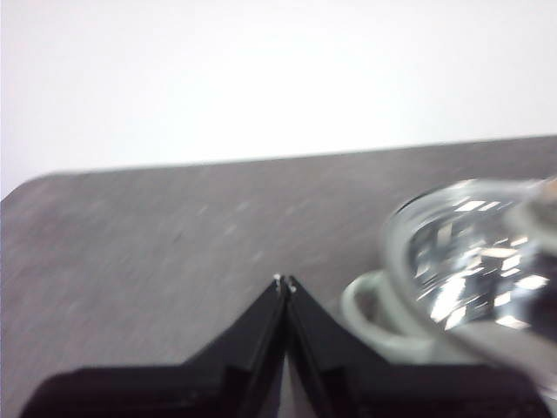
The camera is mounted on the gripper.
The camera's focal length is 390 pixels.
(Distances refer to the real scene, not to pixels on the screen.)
Operator: What's the spatial distance between point 28,259 and point 459,15? No need to be exact. Tell me briefly.
Robot: 0.80 m
Operator: What's the spatial distance between point 465,47 and point 113,340? No need to be exact. Tell me briefly.
Robot: 0.75 m
Operator: What's the spatial distance between point 121,246 and point 332,91? No need to be exact. Tell me briefly.
Robot: 0.47 m
Operator: From this vantage point, how far off is point 465,47? No need to be exact. Tell me briefly.
Robot: 0.74 m, roughly.
Operator: Tell me how much more distant point 28,259 is than point 113,340. No need to be exact. Tell me briefly.
Robot: Point 28,259 is farther by 0.13 m.
